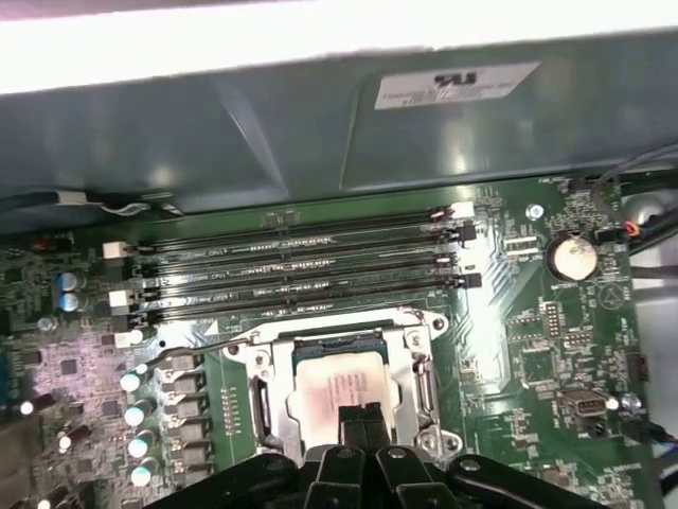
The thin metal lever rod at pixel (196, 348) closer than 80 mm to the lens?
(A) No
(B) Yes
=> A
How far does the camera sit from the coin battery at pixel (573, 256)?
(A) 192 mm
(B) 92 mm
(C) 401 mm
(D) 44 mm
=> A
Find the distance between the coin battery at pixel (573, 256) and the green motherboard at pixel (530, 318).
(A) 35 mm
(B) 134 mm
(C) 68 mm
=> A
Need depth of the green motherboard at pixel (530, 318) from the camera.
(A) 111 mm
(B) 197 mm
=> B
